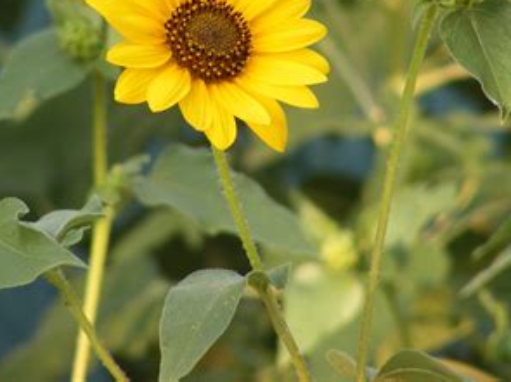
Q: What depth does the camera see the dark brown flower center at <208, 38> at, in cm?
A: Roughly 83 cm.
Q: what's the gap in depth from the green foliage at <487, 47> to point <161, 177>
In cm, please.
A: 20 cm.
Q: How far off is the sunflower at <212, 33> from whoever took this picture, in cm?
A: Estimated at 83 cm.
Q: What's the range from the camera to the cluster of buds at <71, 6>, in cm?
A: It's about 104 cm away.
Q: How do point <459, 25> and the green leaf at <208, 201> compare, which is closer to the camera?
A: That would be point <459, 25>.
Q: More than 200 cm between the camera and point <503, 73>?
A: Nope
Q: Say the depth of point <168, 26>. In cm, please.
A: The camera is 83 cm from point <168, 26>.
